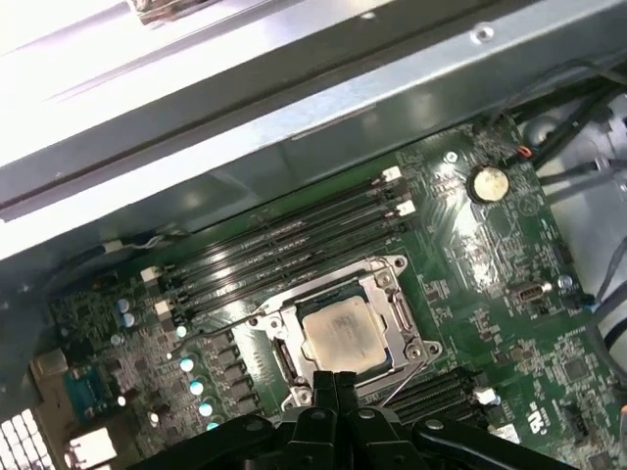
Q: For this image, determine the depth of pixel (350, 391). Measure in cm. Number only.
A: 13.8
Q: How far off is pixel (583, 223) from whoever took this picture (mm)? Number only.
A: 244
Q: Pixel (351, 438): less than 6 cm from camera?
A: no
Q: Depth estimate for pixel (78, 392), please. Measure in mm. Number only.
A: 226
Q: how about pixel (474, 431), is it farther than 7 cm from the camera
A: yes
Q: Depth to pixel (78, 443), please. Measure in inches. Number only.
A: 8.1
